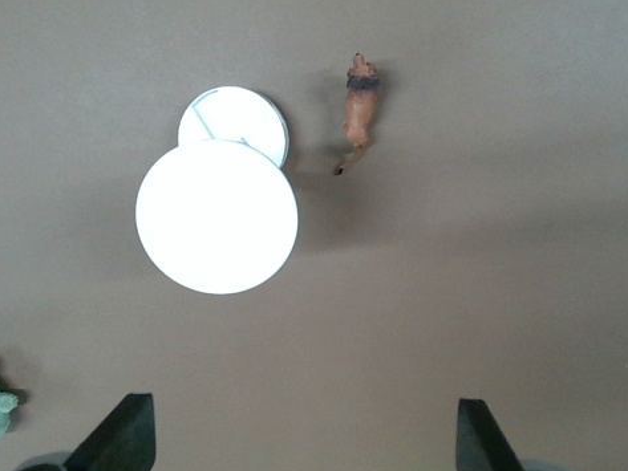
**Question:** How much depth separates pixel (28, 23) from pixel (360, 463)?
(A) 10cm
(B) 7cm
**Answer:** A

**Question:** How much depth separates pixel (552, 0) from pixel (567, 443)?
(A) 22cm
(B) 12cm
**Answer:** B

**Question:** how far away is pixel (534, 239) from the camera in this shot
(A) 32cm
(B) 60cm
**Answer:** B

**Question:** Looking at this photo, what's the depth of pixel (567, 300)?
(A) 61cm
(B) 210cm
(C) 113cm
**Answer:** A

**Question:** How far is pixel (122, 47) from where the picture was taken?
(A) 58cm
(B) 27cm
**Answer:** A

